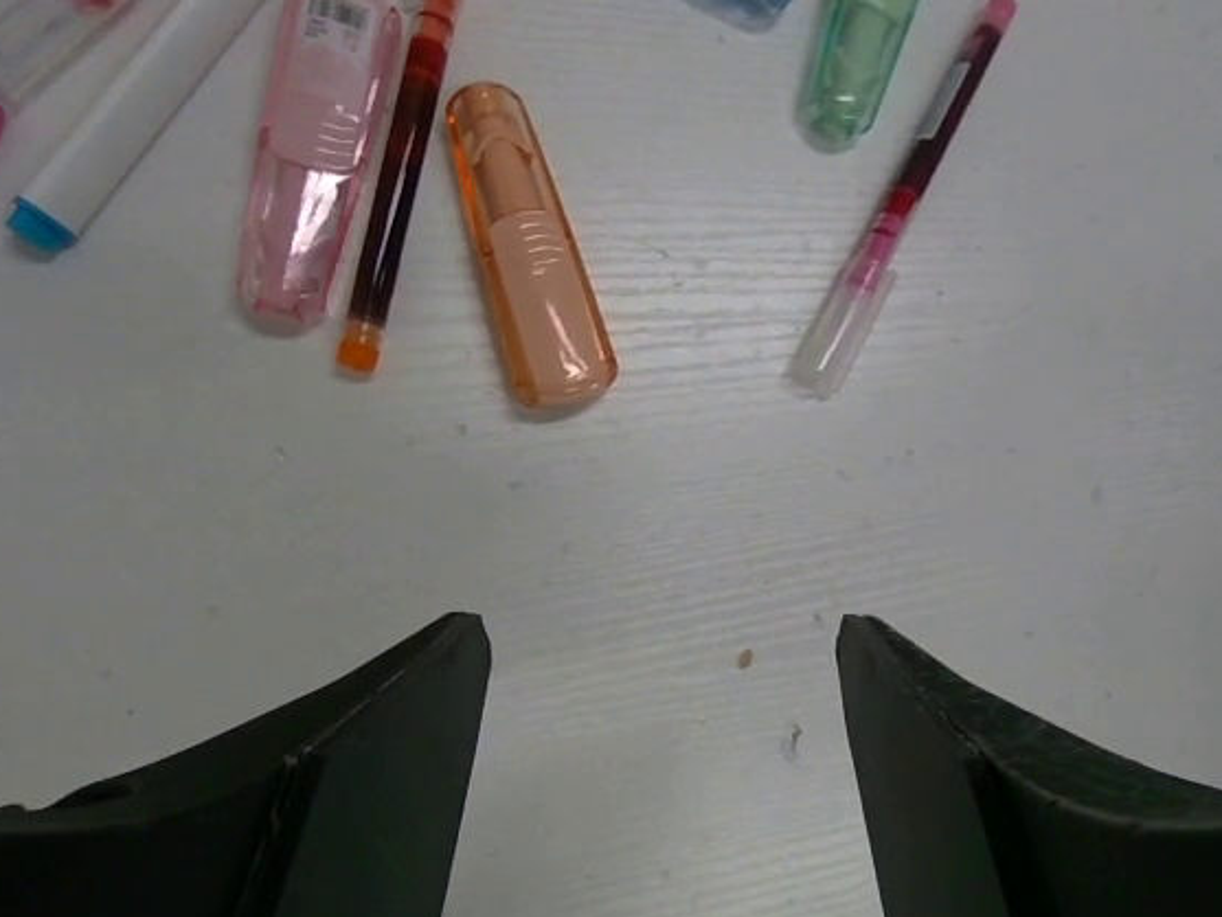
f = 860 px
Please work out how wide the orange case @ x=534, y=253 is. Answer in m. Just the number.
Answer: 0.025
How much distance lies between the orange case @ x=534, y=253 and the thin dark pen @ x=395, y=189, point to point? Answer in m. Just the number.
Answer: 0.037
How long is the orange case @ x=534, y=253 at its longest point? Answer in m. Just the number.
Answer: 0.086
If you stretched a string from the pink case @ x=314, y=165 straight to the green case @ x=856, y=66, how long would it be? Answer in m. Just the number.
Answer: 0.151
